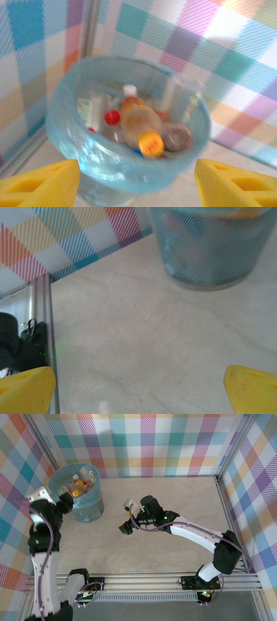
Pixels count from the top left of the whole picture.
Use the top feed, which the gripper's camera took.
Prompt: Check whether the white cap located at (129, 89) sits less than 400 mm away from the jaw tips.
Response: Yes

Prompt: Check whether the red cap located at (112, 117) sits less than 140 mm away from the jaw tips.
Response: No

